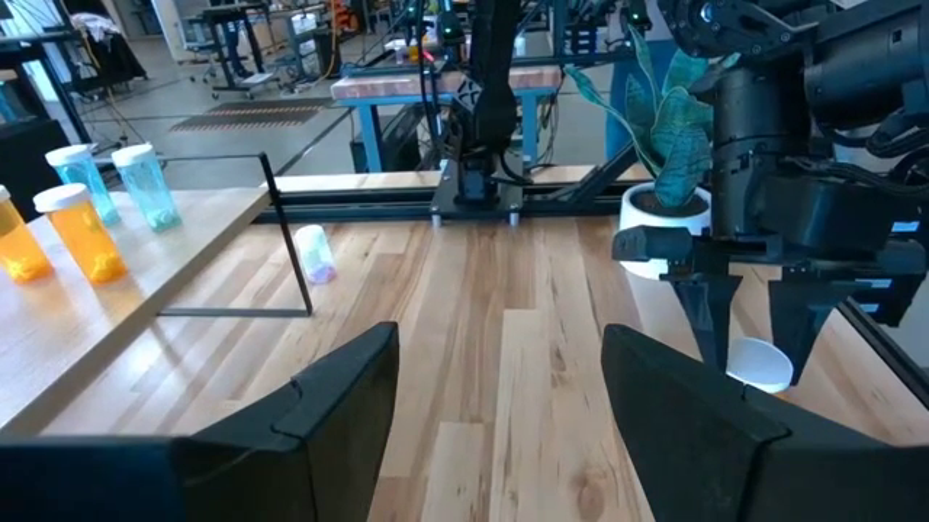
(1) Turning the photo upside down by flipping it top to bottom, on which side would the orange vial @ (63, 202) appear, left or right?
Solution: Left.
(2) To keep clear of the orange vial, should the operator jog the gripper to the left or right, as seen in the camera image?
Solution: Right.
